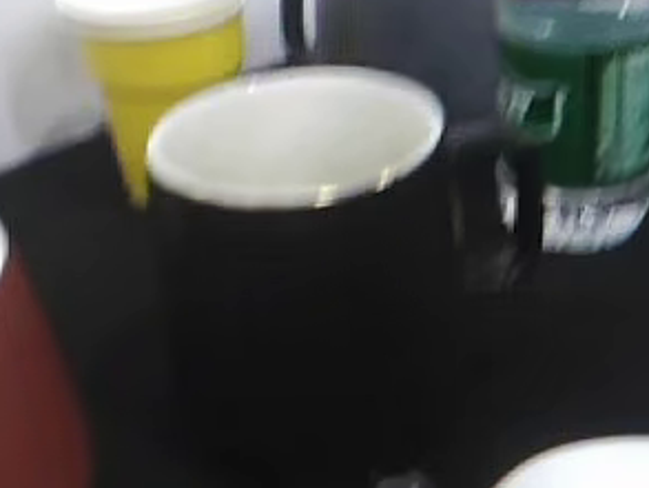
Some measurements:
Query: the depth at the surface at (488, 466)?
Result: Maybe 11.7 inches.
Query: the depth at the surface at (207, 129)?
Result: Maybe 12.6 inches.
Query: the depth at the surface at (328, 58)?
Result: Maybe 19.0 inches.
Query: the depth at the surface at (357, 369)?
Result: Maybe 11.5 inches.
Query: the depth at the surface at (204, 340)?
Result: Maybe 11.8 inches.
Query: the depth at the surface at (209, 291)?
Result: Maybe 11.5 inches.
